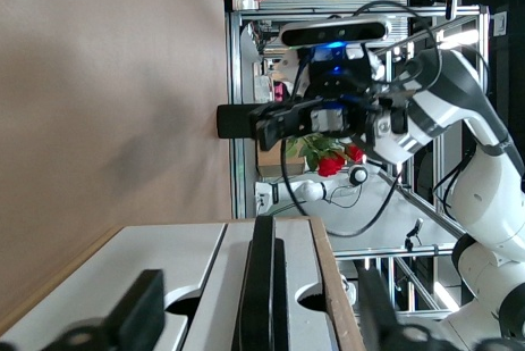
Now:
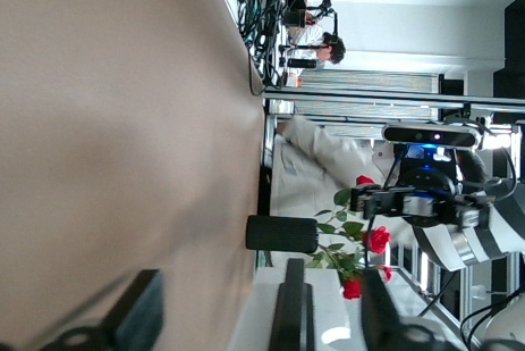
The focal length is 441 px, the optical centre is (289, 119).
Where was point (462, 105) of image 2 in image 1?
out of view
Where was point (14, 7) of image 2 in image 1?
out of view
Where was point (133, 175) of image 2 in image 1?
out of view
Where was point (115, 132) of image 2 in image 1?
out of view
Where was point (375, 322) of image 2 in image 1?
on the gripper
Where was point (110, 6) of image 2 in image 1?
out of view
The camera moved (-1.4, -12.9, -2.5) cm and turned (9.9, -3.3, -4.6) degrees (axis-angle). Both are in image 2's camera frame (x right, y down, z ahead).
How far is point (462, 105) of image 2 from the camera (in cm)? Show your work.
Same point in image 1: out of view, so can't triangulate
Estimated depth ≈ 148.9 cm
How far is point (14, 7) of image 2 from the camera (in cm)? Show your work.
Same point in image 1: out of view, so can't triangulate
Estimated depth ≈ 21.2 cm
